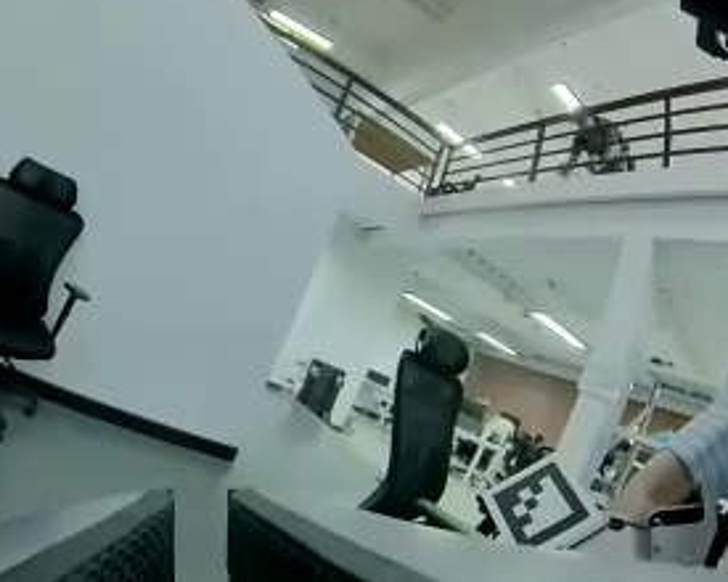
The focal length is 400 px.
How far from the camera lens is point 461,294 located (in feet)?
22.070

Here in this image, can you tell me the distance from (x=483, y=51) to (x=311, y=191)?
14.469 ft

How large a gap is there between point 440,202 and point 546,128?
1.346 meters

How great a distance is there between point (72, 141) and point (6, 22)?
0.750 meters

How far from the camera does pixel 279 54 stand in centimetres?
215.0

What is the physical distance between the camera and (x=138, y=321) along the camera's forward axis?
6.066 ft

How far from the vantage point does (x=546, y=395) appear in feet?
23.181

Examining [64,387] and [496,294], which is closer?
[64,387]

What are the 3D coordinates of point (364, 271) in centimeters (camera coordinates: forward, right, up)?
(589.9, 0.7, 28.1)

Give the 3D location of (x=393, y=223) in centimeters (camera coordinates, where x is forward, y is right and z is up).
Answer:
(472.2, 34.2, 75.7)

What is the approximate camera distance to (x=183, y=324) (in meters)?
1.999

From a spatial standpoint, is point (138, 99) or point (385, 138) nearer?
point (138, 99)

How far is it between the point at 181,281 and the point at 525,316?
557.9cm

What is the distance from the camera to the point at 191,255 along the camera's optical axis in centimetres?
198.2

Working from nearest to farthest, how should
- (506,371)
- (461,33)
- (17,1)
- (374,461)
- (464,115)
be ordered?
(17,1) → (374,461) → (461,33) → (464,115) → (506,371)

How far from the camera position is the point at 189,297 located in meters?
2.002

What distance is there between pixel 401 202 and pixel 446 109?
283.3cm

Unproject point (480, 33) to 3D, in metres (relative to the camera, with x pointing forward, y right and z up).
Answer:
(5.284, 1.809, 3.428)

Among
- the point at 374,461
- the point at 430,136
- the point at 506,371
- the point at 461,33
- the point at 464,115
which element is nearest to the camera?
the point at 374,461

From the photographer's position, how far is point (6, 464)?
0.972 m

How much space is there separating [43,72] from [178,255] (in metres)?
1.206

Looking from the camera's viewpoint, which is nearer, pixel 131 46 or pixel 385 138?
pixel 131 46

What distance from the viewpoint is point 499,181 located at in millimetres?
4451
